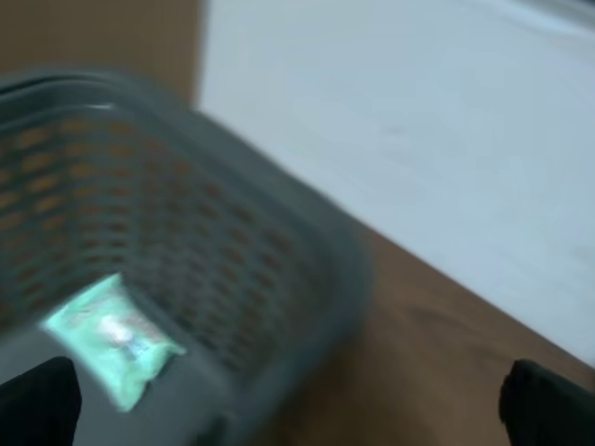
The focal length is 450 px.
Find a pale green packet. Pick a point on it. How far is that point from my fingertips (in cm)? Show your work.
Where the fingertips would meet: pixel (283, 385), depth ≈ 9.5 cm
Pale green packet: pixel (122, 348), depth ≈ 47.2 cm
Forward = object depth − fingertip depth = 47.2 − 9.5 = 37.7 cm
Right of the fingertips ≈ -17.6 cm
Down from the fingertips ≈ 9.4 cm
Distance = √(forward² + right² + down²) = √(37.7² + (-17.6)² + 9.4²) = 42.7 cm
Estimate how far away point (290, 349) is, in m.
0.225
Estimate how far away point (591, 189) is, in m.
0.492
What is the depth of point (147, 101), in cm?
35.5
